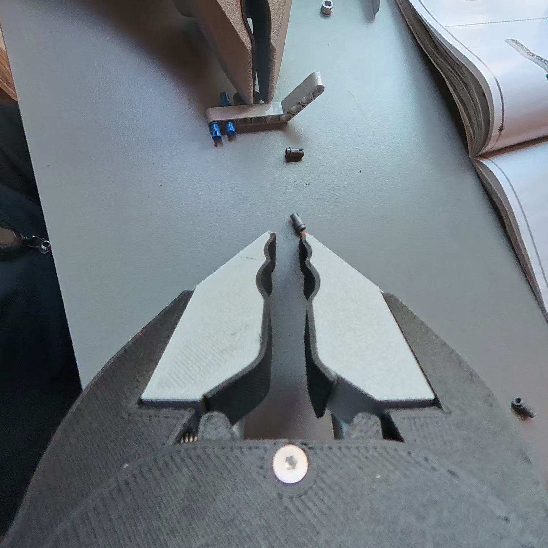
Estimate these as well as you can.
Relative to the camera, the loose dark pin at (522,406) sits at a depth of 5.7 in.
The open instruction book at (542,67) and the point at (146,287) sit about 9.7 in from each other.
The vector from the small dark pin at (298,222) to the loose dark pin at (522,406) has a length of 5.8 in.
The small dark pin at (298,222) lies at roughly 6.0 in from the camera.
